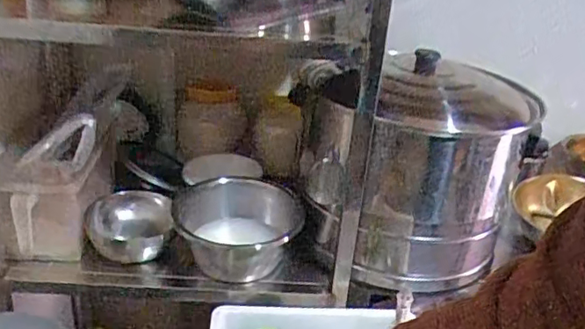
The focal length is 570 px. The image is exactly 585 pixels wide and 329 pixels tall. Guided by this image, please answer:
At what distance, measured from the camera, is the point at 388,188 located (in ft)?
2.835

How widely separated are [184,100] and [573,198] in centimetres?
81.6

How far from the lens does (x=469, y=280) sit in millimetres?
937

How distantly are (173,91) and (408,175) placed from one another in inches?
17.32

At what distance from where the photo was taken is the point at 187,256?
36.52 inches

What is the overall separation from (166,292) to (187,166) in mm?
313

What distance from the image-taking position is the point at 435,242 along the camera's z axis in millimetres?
894

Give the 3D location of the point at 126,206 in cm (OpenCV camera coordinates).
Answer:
(-28.2, 7.1, 96.9)

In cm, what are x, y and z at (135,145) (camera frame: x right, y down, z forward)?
(-34.0, -4.1, 123.5)

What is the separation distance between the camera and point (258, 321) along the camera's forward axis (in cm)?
87.7

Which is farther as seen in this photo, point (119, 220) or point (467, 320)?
point (119, 220)

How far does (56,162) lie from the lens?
31.37 inches

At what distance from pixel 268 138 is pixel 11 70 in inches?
20.62

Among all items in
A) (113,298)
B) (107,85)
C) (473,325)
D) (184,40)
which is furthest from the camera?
(107,85)

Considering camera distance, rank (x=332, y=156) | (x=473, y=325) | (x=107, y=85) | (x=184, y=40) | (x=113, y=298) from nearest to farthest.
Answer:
1. (x=473, y=325)
2. (x=184, y=40)
3. (x=113, y=298)
4. (x=107, y=85)
5. (x=332, y=156)

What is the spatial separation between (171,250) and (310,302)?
0.783 feet

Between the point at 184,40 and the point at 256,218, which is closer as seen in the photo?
the point at 184,40

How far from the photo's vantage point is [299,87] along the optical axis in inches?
41.88

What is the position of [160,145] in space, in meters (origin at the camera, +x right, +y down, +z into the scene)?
(-0.287, -0.041, 1.234)

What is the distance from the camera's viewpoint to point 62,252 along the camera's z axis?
89.5 centimetres

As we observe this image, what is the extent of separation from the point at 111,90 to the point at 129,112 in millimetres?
89

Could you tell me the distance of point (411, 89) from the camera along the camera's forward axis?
90.8cm

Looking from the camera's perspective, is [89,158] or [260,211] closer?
[89,158]
